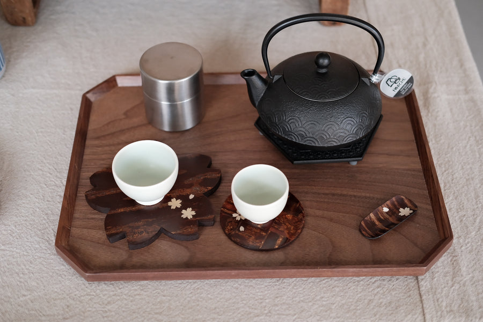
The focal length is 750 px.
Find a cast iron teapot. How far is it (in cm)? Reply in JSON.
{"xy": [316, 94], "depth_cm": 81.9}
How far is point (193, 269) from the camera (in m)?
0.794
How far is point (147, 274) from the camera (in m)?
0.792
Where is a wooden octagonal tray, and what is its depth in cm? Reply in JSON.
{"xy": [238, 152], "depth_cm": 90.5}
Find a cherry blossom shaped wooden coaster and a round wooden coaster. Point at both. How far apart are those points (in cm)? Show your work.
Cherry blossom shaped wooden coaster: at (160, 214), depth ~ 83.0 cm
Round wooden coaster: at (263, 231), depth ~ 82.0 cm
Difference across the image ~ 11.6 cm
Depth difference = 83.0 - 82.0 = 1.0 cm
Total distance = sqrt(difference across the image**2 + depth difference**2) = sqrt(11.6**2 + 1.0**2) = 11.6 cm
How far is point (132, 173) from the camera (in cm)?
84.5
